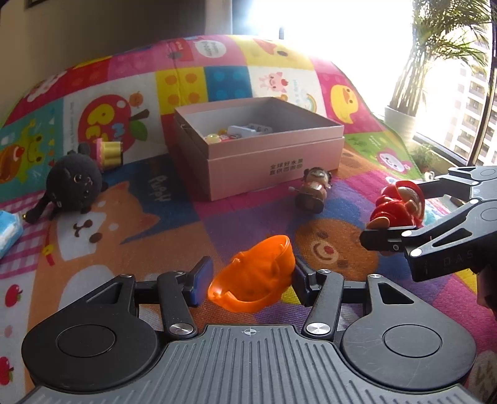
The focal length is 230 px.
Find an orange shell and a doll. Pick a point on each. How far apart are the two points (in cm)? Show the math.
Orange shell: at (253, 281), depth ≈ 12.1 cm
Doll: at (399, 206), depth ≈ 16.1 cm
Difference across the image ≈ 12.7 cm
Depth difference = 16.1 - 12.1 = 4.0 cm
Straight-line distance = √(difference across the image² + depth difference²) = √(12.7² + 4.0²) = 13.3 cm
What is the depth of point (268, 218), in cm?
23.9
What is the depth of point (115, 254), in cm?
19.3
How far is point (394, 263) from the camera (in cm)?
18.5
